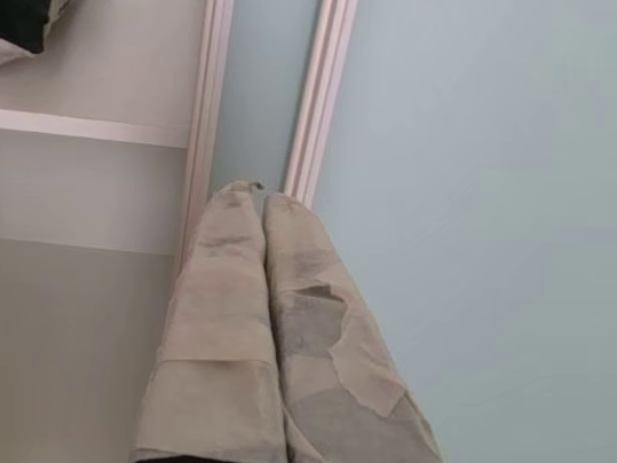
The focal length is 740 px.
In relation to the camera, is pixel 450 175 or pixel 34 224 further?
pixel 34 224

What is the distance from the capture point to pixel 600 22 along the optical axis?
616 millimetres

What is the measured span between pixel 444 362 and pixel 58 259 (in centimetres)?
58.8

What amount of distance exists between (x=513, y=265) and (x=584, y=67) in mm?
193

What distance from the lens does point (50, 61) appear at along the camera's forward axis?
68.9cm

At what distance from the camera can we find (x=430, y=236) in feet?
2.302

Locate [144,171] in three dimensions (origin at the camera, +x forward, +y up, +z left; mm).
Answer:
(1033, 85, 234)

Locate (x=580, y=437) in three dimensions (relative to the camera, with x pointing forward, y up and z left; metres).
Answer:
(0.883, -0.233, -0.302)

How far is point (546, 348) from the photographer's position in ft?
2.620

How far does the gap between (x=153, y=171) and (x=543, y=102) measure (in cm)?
56.6

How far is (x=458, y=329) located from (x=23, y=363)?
0.558 meters

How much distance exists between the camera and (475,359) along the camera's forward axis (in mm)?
794

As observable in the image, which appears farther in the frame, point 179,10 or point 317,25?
point 179,10

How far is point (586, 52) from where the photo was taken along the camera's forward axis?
0.629m

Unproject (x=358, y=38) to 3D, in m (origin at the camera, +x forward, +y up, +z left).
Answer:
(0.591, 0.149, -0.036)

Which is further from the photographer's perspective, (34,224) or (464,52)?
(34,224)

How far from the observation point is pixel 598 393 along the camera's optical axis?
0.845 m

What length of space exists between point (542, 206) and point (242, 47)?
0.311 meters

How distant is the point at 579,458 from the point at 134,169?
0.669 metres

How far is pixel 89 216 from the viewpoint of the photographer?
1.073 metres

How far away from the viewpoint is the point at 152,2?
0.841 meters
